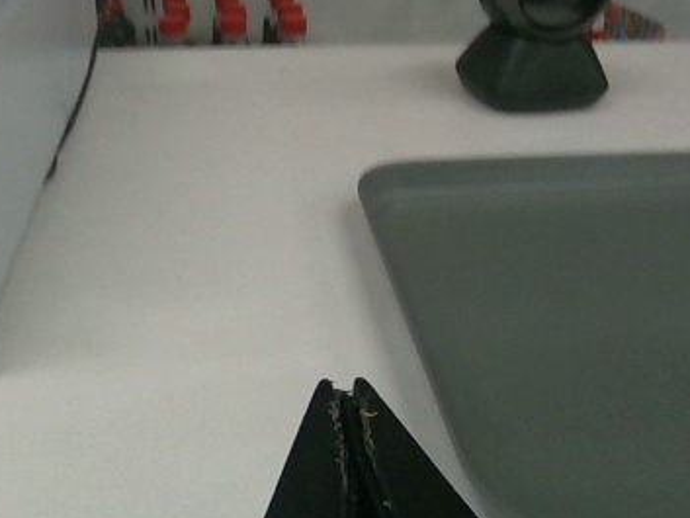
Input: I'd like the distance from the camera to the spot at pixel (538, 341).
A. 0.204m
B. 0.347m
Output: B.
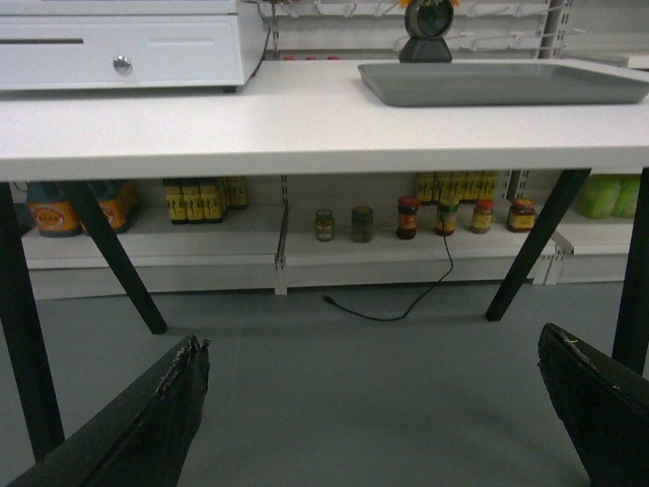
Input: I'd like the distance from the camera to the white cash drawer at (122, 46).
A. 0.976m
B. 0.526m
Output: B.
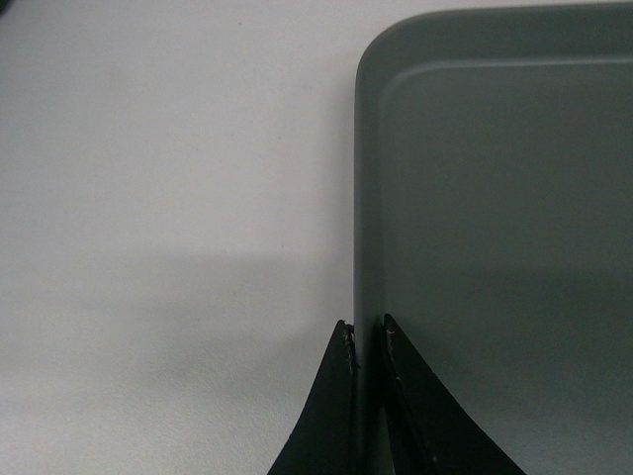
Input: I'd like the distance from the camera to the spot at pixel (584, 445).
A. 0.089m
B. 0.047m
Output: A.
